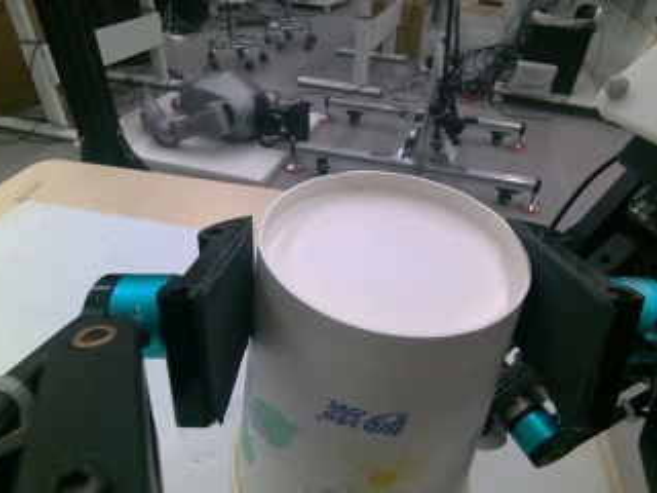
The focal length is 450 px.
pixel (89,35) range from camera	106 cm
camera-nearest of pixel (79,305) and pixel (345,68)	pixel (79,305)
pixel (637,192) range from camera	15 cm
farther from lens, pixel (233,64) or pixel (83,259)	pixel (233,64)
pixel (557,465) camera depth	25 cm
pixel (345,68) → pixel (79,305) length	277 cm
